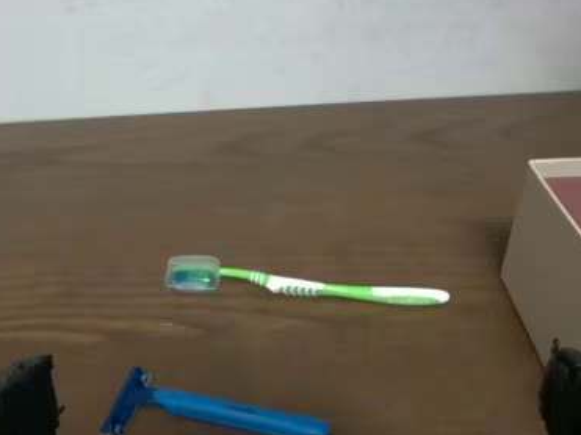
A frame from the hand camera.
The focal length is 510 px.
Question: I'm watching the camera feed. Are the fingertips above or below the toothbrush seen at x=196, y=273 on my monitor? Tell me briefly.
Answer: In the shot, the fingertips are below the toothbrush seen at x=196, y=273.

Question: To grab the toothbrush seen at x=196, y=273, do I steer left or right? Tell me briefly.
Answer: Left!

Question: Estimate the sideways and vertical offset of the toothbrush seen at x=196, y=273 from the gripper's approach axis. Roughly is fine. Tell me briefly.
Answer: You'd move 6 cm to the left and 13 cm down.

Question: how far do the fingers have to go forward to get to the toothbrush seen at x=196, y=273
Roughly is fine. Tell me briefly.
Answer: 22 cm.

